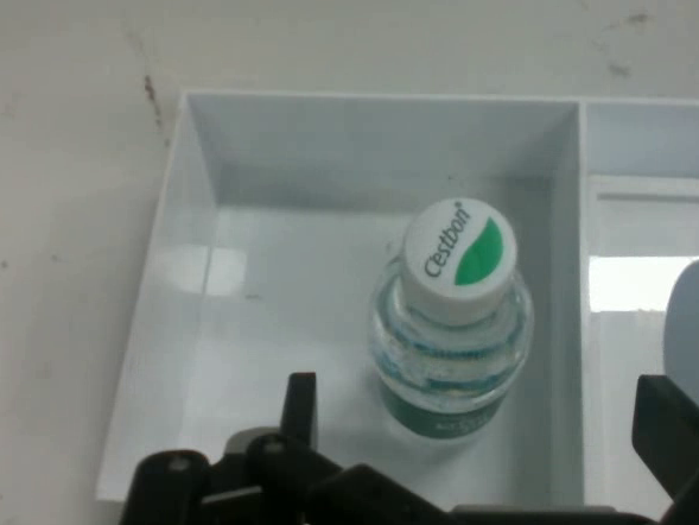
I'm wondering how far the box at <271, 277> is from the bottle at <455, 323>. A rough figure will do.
around 201mm

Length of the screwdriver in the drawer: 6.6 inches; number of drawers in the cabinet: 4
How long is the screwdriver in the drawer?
The screwdriver in the drawer is 6.6 inches long.

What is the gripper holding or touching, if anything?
Nothing that can be seen

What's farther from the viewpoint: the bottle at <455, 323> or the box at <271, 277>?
the box

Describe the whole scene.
A white tray with a divider sits on a pale, slightly marked surface. A small clear bottle with a green leaf shape on its white cap stands in the larger visible compartment. Black gripper parts show along the bottom and right edges of the photo.

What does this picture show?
A small clear Cestbon bottle with a white cap stands in a white divided tray, with a black gripper in the foreground.

